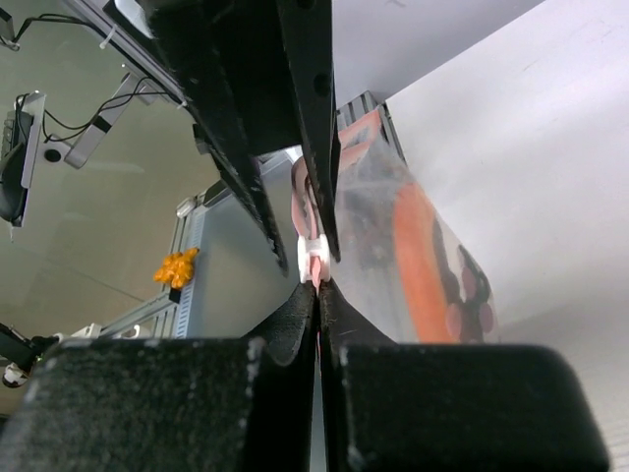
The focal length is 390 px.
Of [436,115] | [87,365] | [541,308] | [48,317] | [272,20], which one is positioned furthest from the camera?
[48,317]

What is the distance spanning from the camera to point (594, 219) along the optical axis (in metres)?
0.41

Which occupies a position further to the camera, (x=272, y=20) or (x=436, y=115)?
(x=436, y=115)

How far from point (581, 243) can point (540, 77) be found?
290mm

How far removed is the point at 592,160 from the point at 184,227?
884 millimetres

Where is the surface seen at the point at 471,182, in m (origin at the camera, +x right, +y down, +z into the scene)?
(0.214, -0.078, 0.537)

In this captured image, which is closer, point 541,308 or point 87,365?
point 87,365

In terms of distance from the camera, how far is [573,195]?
441mm

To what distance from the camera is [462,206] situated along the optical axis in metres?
0.53

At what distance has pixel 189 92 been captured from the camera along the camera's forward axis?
0.18 metres

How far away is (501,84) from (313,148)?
1.781 ft

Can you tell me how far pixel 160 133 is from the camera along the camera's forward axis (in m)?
1.31

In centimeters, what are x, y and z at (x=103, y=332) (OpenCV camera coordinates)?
(-54.7, 24.1, 96.7)

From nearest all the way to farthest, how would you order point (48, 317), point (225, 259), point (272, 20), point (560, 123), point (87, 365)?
point (87, 365) → point (272, 20) → point (560, 123) → point (225, 259) → point (48, 317)

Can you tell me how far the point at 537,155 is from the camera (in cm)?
49.7

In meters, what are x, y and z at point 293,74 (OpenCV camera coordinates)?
(-0.012, -0.075, 0.176)

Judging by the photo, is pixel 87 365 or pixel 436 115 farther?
pixel 436 115

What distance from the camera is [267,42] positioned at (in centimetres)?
17.5

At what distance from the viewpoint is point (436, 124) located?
2.106 feet

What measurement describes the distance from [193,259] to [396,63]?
0.60 m

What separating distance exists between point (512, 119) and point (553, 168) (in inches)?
4.60

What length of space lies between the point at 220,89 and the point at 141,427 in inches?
6.68

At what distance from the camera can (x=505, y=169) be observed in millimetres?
514
